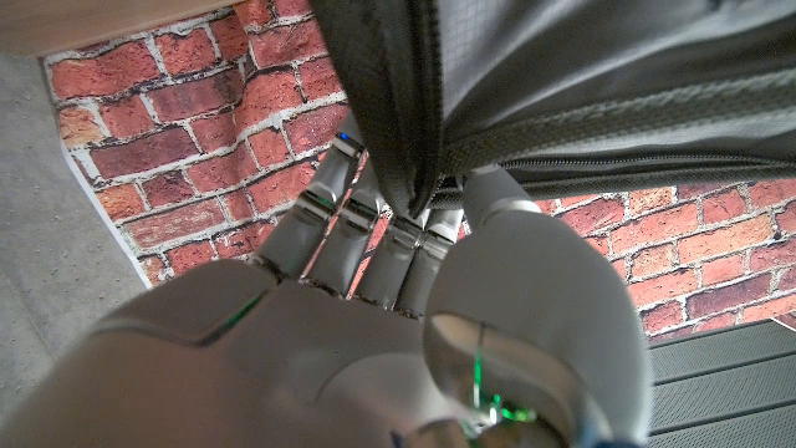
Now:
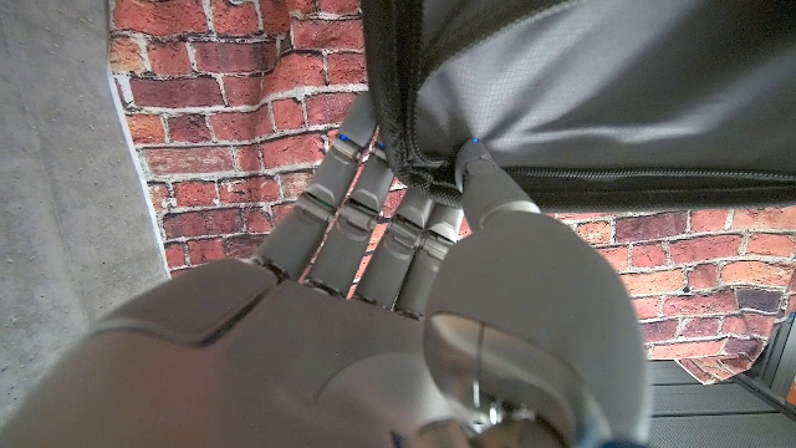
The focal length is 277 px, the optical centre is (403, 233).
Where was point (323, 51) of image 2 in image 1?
[293, 63]
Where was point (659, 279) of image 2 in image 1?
[741, 231]
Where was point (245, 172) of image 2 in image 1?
[239, 221]
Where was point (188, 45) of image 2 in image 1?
[143, 96]
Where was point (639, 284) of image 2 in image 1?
[717, 242]
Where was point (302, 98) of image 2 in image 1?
[281, 125]
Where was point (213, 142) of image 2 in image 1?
[197, 197]
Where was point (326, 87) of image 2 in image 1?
[305, 105]
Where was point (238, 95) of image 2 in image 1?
[211, 138]
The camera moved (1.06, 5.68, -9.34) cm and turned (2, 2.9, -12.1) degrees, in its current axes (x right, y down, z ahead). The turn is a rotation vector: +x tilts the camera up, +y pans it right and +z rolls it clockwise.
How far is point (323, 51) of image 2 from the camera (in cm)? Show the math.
Same point in image 1: (293, 63)
Lens distortion: small, but non-square pixels can throw off triangulation
Depth by eye ≈ 56.8 cm
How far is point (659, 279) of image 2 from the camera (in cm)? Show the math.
Same point in image 1: (741, 231)
Lens distortion: small
With the camera's turn undone = (741, 231) rotated by (-2, -2.9, 12.1) degrees = (702, 306)
Disparity in x = 702 − 659 = 43 px
Pixels from centre = 702 − 403 = 299 px
Depth = (focal length × move right − pixels from centre × move ahead) ÷ disparity = (277 × 1.06 − 299 × (-9.34)) ÷ 43 = (293.62 − (-2792.66)) ÷ 43 = 3086.28 ÷ 43 = 71.8 cm
